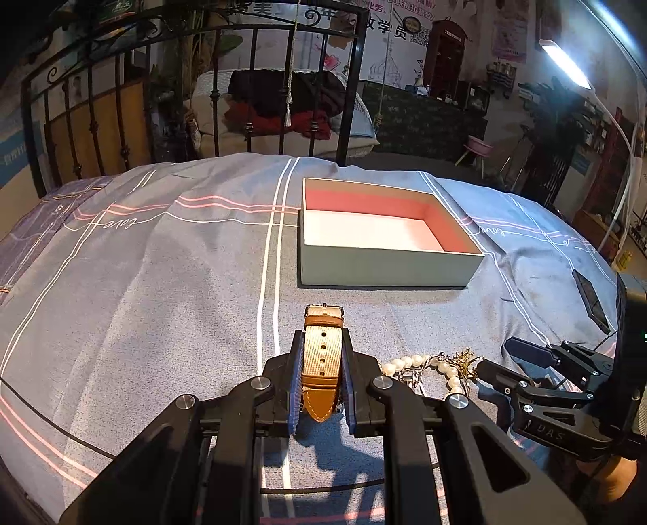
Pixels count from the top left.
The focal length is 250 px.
Q1. Along the viewing direction, how far away is the watch at x=322, y=355?
A1. 10.2 cm.

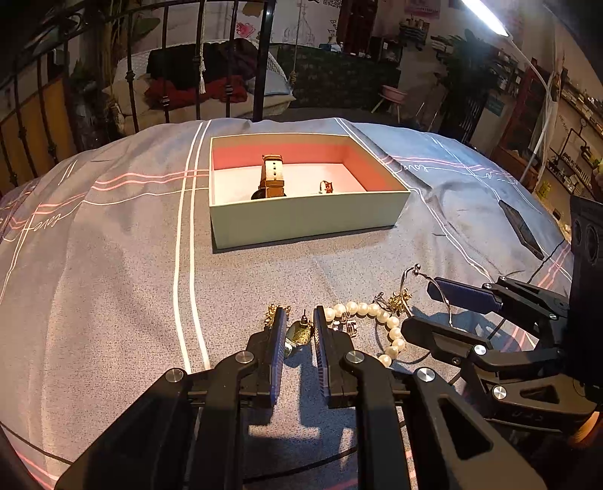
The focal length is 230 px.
Q2. Along the viewing direction, how far away is the grey-blue bed cover at x=113, y=283?
A2. 14.5 cm.

